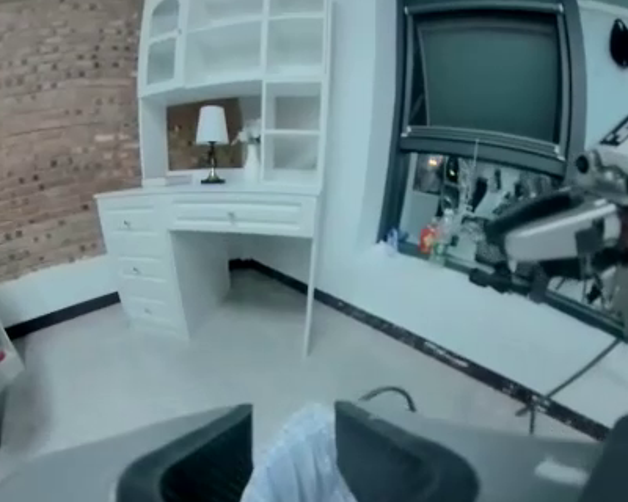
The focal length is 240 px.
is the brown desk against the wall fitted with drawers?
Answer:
the desk is actually white, and yes, it has drawers.
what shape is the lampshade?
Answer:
it's a slightly tapered cylinder, a bit narrower at the top.
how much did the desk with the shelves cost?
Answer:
i can't tell the price from the photo.
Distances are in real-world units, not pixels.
Point x=149, y=242 is how far from point x=126, y=149? Roughly is fine.
Answer:
They're about 0.81 metres apart.
Tell me the distance between the spot at x=308, y=493 and point x=371, y=358. Roughly is fine.
Answer:
It comes to 0.80 metres.
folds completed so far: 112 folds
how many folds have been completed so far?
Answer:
112 folds have been completed so far.
Is the spot at x=308, y=493 nearer to the point the photo was taken from than point x=126, y=149?
Answer:
yep
